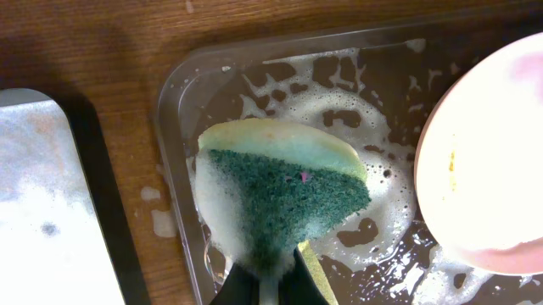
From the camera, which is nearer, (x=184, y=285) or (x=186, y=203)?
(x=186, y=203)

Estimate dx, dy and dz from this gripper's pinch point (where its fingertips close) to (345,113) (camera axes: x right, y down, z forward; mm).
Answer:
(57, -64, 117)

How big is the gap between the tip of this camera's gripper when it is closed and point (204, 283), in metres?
0.172

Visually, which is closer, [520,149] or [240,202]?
[240,202]

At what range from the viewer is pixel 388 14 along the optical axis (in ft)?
0.654

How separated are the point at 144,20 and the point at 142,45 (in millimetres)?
17

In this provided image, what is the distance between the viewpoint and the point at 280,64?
0.667 ft

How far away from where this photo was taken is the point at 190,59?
0.633 ft

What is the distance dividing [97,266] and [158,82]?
168mm

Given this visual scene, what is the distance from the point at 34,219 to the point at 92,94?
0.388 feet

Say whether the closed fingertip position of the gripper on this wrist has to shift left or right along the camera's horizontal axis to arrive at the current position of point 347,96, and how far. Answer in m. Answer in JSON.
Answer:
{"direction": "right", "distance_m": 0.058}

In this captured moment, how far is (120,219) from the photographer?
0.220 m

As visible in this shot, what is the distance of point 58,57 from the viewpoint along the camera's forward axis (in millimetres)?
203

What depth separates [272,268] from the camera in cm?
7.2

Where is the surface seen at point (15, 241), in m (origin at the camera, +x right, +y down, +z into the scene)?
(-0.216, 0.074, 0.230)

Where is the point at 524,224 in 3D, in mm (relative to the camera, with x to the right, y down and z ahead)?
(219, 62, 236)

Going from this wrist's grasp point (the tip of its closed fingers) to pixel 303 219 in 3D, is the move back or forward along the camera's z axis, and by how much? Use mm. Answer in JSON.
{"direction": "back", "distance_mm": 20}

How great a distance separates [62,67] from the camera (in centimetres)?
20.4

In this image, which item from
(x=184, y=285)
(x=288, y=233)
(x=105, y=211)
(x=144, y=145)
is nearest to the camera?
(x=288, y=233)

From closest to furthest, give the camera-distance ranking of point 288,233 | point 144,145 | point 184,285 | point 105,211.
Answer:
point 288,233 → point 105,211 → point 144,145 → point 184,285

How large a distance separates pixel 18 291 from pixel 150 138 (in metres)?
0.186

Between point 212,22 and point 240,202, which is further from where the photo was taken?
point 212,22

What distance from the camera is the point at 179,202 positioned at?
0.216 meters

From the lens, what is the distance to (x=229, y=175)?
7.7 centimetres

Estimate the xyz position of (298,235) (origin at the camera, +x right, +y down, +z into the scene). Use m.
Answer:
(0.007, 0.022, 0.075)

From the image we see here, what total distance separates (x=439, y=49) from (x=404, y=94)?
4.0 cm

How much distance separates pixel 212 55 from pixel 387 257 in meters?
0.222
